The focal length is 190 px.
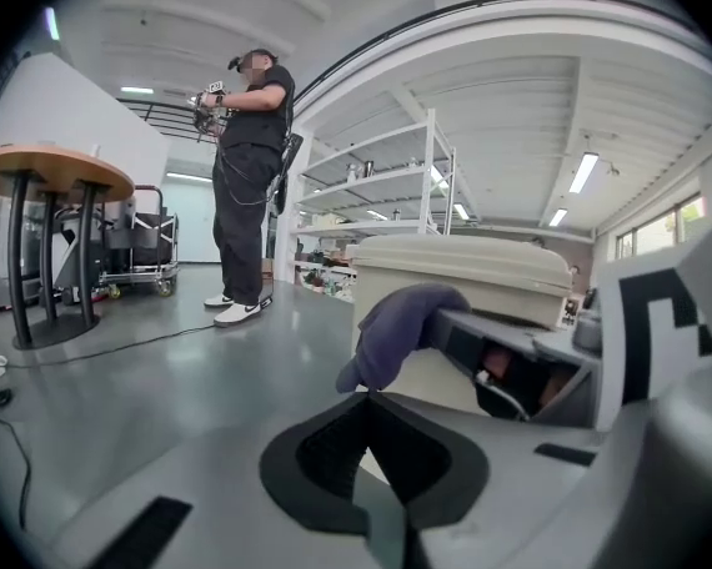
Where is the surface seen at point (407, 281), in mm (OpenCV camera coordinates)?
(56, -4, 200)

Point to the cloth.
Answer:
[400,332]

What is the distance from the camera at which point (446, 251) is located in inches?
6.76

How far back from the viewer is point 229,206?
0.868m

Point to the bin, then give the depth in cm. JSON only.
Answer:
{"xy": [462, 277], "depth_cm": 15.8}

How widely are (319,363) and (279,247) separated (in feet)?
7.509

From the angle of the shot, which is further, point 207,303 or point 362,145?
point 362,145

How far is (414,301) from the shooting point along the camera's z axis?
0.135 metres

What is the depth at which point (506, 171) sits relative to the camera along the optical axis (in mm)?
2745

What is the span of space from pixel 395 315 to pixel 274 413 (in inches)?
18.16

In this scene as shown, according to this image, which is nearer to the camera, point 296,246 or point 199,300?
point 199,300

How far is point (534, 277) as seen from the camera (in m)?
0.125

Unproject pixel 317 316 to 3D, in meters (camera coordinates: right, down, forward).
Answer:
(-0.259, 0.214, 1.250)

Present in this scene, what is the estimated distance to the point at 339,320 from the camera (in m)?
1.216

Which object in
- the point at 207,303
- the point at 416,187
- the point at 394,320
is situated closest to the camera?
the point at 394,320

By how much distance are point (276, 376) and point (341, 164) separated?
7.623 ft

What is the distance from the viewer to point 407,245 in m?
0.198

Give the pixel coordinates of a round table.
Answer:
(49, 176)

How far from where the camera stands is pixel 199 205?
403.8 centimetres

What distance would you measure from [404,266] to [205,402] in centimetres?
57.7
